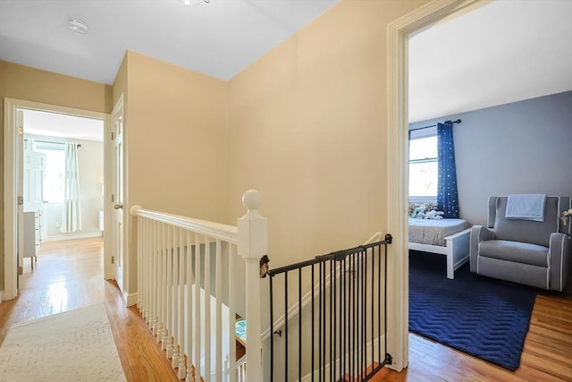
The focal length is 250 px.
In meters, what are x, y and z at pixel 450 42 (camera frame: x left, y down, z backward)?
(-1.54, -1.38, -2.29)

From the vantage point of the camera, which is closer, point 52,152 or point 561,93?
point 561,93

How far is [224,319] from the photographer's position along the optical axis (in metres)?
2.17

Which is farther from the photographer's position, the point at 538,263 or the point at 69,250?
the point at 69,250

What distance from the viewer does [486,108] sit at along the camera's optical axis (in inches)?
160

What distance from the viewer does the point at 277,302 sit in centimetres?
231

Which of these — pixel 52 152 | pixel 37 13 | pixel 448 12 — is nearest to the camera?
pixel 448 12

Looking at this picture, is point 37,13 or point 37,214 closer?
point 37,13

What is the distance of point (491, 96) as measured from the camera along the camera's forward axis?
358 cm

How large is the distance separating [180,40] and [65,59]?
127 cm

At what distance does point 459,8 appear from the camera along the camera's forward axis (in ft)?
4.13

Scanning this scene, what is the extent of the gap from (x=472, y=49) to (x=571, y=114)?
2222 mm

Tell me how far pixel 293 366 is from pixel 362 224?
138 centimetres

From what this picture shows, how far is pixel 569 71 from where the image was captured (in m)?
2.77

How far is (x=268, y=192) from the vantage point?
2.46m

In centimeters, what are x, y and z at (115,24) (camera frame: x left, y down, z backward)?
(139, -136, -201)

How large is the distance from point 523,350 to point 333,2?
2811 mm

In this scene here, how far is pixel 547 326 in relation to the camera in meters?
1.99

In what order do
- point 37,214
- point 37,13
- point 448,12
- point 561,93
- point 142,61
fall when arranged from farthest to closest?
point 37,214
point 561,93
point 142,61
point 37,13
point 448,12

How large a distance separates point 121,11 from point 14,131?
6.26 feet

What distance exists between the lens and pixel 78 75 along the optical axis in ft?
9.24

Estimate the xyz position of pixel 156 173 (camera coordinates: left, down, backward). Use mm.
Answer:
(1349, -187, -2568)

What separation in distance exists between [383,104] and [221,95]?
2234 mm
